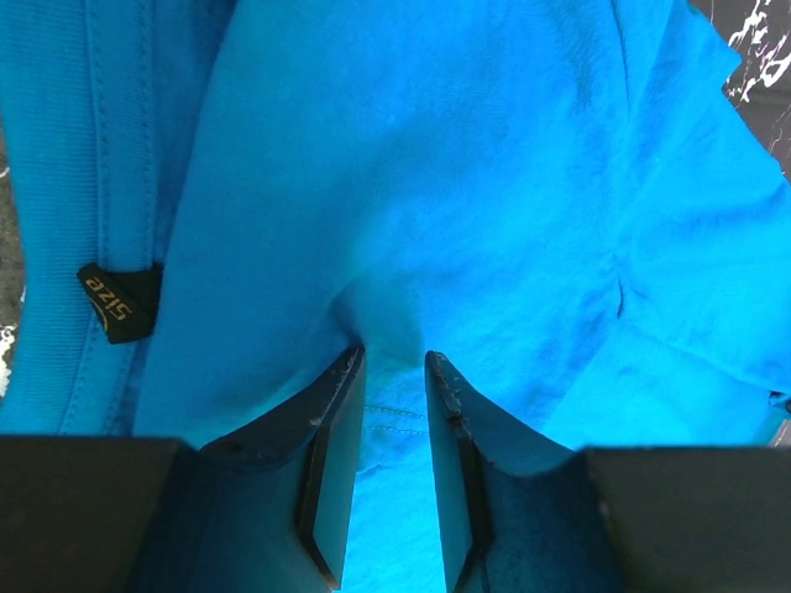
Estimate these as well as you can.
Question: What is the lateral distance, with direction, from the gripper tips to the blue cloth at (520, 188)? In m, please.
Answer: Should be 0.040 m to the right.

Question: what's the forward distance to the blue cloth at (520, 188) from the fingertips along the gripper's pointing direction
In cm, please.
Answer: 4.2 cm ahead.

